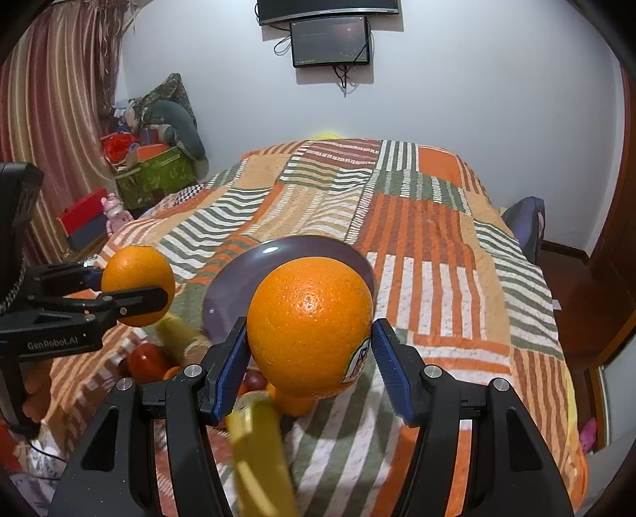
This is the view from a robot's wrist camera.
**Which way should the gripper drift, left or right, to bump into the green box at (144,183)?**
left

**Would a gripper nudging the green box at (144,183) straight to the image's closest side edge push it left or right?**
left

